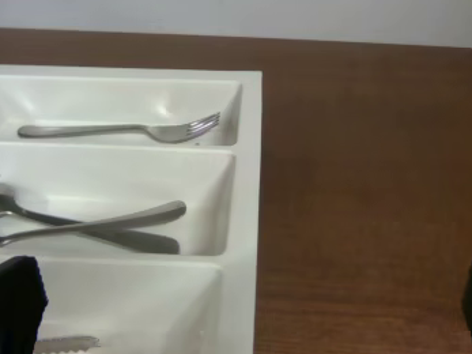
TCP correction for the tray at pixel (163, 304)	5 cm left; 13 cm down
